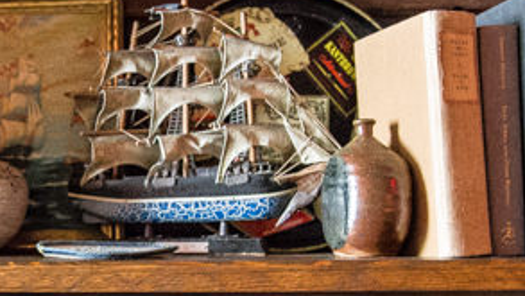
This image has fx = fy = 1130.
Compute the depth of the tan book seen at <432, 126> in camera coordinates. Measure in cm. A rough figure will do. Just the number. 100
Compute the depth of the spot at pixel <251, 200> in camera coordinates. Measure in cm. A rough figure will do. Just the number. 112
Compute the depth of the spot at pixel <445, 97> in camera coordinates. Measure in cm. A rough figure will do. Just the number. 100
Compute the depth of the spot at pixel <477, 273> in camera coordinates. Measure in cm. A rough figure will do. Just the number. 97
